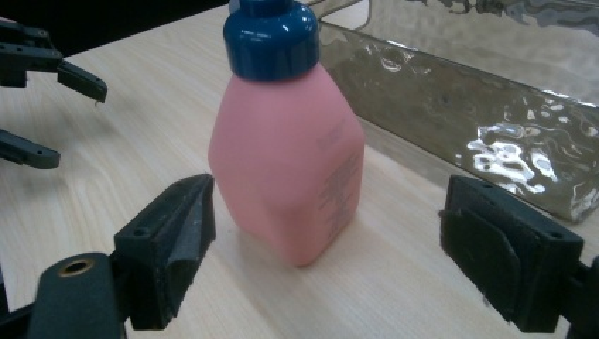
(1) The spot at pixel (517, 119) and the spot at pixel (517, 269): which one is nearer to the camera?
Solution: the spot at pixel (517, 269)
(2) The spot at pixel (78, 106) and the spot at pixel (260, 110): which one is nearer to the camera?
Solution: the spot at pixel (260, 110)
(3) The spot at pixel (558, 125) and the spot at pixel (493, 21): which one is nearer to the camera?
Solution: the spot at pixel (558, 125)
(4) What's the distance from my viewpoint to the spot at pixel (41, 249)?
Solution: 21.0 centimetres
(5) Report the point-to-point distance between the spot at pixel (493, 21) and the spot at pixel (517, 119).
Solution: 17.3 centimetres
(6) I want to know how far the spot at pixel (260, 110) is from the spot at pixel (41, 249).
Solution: 19.9 centimetres
